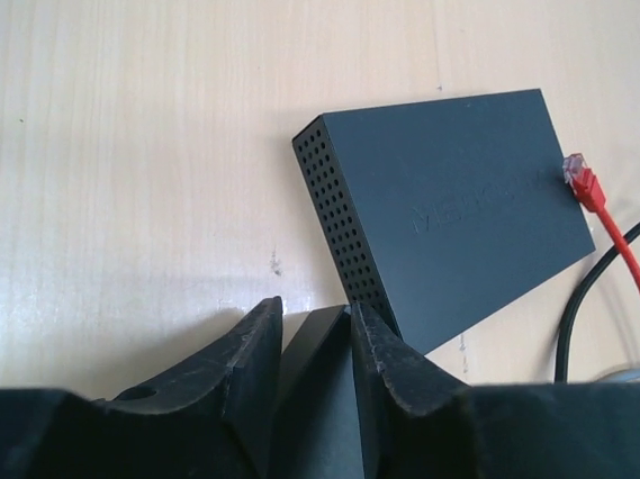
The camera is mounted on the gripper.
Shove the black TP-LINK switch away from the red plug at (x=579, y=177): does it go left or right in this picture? left
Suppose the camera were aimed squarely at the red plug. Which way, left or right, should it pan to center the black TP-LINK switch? left
